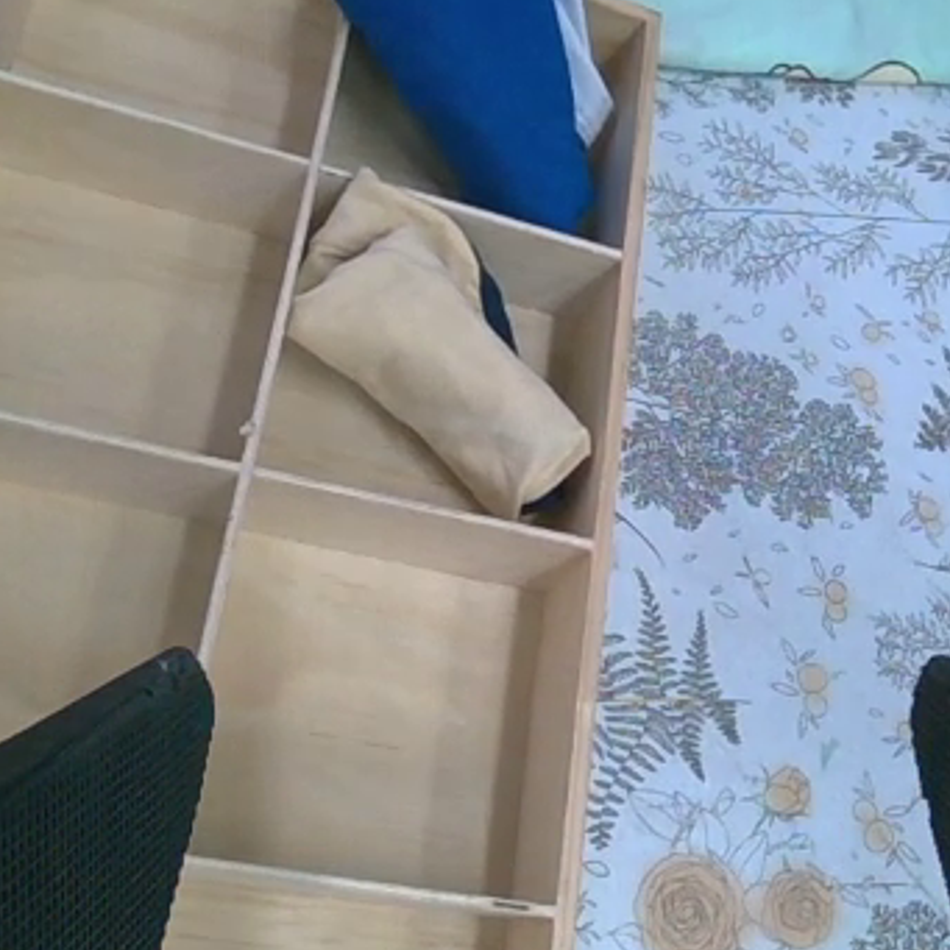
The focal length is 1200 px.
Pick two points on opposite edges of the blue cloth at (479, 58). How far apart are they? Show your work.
Real size ≈ 6.2 cm
Endpoints: (390, 78), (559, 41)
Size in pixels = √((559 - 390)² + (78 - 41)²) = 173 px
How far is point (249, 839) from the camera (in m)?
0.355
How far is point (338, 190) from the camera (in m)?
0.390
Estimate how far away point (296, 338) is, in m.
0.375
